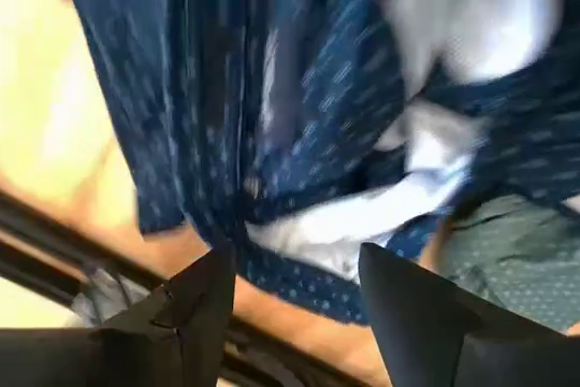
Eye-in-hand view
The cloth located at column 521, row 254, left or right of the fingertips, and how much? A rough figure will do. right 167 mm
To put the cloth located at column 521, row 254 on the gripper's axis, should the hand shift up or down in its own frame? down
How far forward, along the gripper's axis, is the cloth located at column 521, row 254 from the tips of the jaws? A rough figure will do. 111 mm
